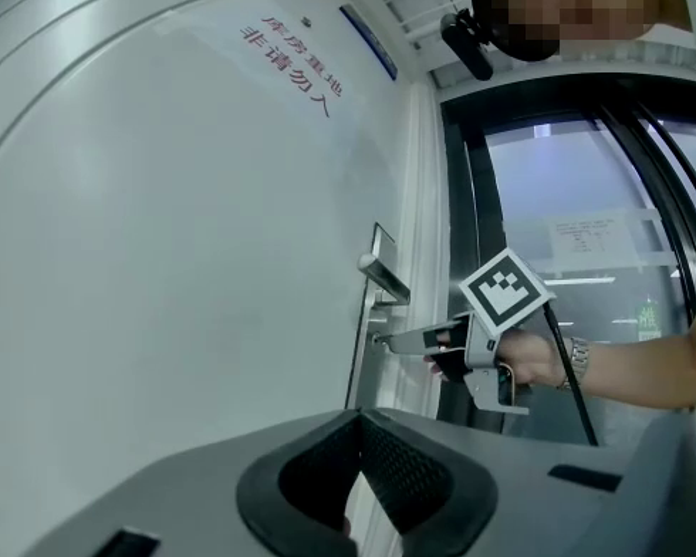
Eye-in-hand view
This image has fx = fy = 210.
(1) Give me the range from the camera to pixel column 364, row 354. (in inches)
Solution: 12.1 in
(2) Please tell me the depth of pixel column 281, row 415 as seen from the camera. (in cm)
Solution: 19.7 cm
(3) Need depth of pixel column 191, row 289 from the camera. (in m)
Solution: 0.153 m
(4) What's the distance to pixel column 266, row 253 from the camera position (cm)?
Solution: 21.1 cm
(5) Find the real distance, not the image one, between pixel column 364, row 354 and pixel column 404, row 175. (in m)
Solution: 0.434 m
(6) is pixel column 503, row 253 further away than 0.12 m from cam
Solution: Yes
